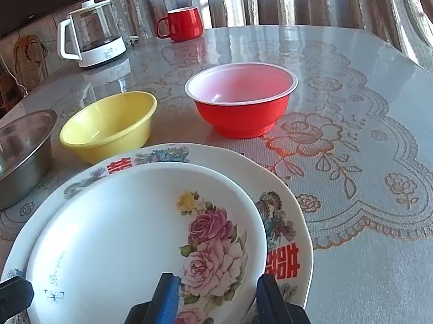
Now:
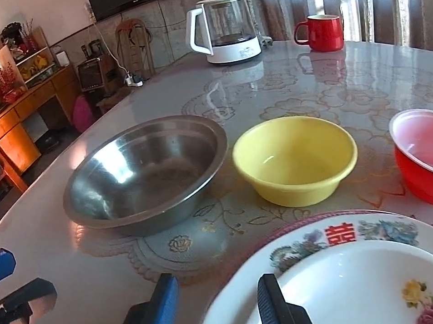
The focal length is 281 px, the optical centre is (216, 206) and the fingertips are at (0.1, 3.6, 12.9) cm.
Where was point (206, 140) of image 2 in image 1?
[46, 127]
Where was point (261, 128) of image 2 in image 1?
[89, 108]
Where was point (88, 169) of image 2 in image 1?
out of view
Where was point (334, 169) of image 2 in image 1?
[133, 121]
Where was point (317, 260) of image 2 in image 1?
[93, 187]
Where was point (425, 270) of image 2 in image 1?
[193, 180]
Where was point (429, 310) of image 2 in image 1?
[203, 215]
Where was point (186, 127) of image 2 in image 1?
[34, 120]
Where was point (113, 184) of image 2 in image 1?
out of view
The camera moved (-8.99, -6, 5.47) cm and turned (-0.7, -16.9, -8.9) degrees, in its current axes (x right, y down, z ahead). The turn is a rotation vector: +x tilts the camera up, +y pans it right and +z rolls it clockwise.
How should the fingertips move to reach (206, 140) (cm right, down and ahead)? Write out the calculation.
In image 1: (46, 127)
Lens distortion: too large to triangulate
Estimated depth ≈ 28.8 cm
Right of the camera ≈ -1.1 cm
Down from the camera ≈ -6.9 cm
From the fingertips = (right, down, depth) − fingertips = (-1.1, -6.9, 28.8) − (0.1, 3.6, 12.9) = (-1.2, -10.5, 15.9) cm
Would closing now pinch that exact spot? no
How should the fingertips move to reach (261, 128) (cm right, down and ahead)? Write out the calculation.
In image 1: (89, 108)
Lens distortion: too large to triangulate
Estimated depth ≈ 28.4 cm
Right of the camera ≈ 4.7 cm
Down from the camera ≈ -8.2 cm
From the fingertips = (right, down, depth) − fingertips = (4.7, -8.2, 28.4) − (0.1, 3.6, 12.9) = (4.6, -11.8, 15.5) cm
Would closing now pinch that exact spot? no
